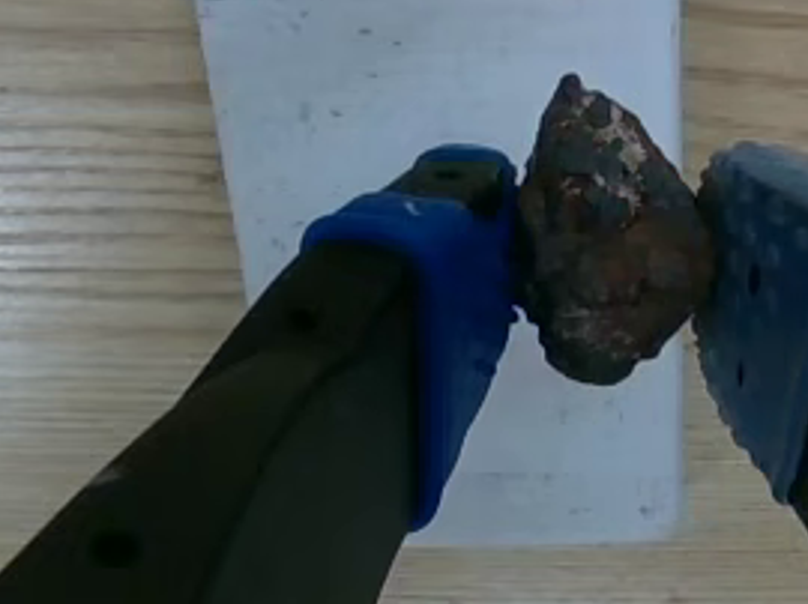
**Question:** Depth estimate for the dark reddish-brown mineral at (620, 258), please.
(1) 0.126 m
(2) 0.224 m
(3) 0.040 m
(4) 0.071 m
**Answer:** 1

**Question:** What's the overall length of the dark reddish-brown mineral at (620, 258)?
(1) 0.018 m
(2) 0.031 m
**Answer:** 2

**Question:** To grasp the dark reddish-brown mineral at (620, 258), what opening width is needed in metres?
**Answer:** 0.020 m

